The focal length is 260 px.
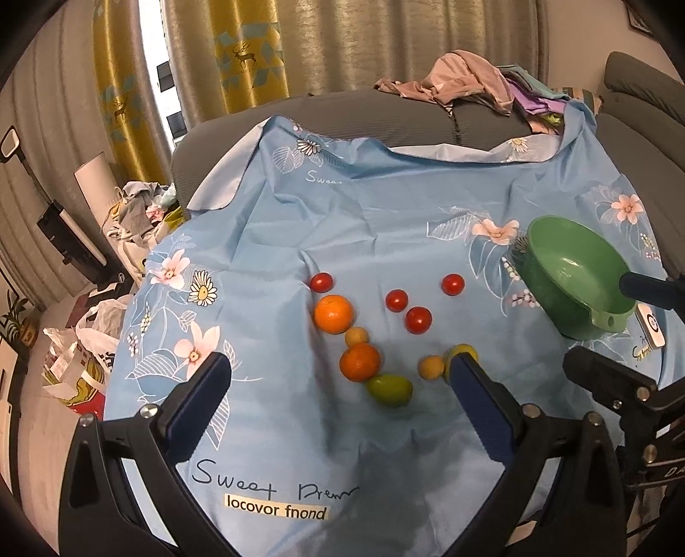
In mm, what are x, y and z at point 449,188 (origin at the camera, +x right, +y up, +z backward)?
(233, 201, -521)

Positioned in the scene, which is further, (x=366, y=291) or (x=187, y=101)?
(x=187, y=101)

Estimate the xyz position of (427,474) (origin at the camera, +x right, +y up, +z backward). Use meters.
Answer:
(0.072, -0.167, -0.171)

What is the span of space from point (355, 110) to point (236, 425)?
2.188 feet

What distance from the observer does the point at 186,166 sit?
0.54 metres

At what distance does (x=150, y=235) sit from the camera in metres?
0.54

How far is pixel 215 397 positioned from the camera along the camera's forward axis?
0.289ft

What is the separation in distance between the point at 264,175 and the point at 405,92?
42.9 centimetres

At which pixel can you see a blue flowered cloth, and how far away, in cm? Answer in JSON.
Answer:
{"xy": [364, 223], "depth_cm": 41.5}

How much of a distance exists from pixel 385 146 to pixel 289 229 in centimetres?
30.7

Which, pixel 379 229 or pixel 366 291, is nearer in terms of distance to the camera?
pixel 366 291

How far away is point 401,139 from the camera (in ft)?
1.88

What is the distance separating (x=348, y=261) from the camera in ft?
1.26

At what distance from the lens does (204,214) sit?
556mm

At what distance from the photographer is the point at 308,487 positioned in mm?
180

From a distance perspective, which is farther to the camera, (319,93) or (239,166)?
(319,93)

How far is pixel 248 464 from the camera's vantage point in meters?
0.20

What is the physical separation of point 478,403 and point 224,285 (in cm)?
36.1
